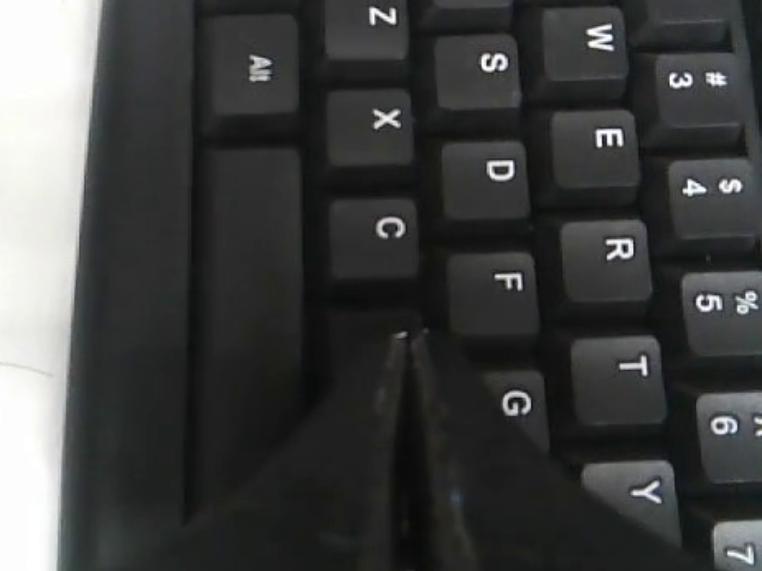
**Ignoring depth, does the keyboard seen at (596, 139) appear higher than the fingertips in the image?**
Yes.

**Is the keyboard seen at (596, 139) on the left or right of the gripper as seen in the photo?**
Right for the keyboard seen at (596, 139).

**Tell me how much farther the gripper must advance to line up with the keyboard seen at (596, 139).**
Approximately 30 millimeters.

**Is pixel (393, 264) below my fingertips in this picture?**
No.

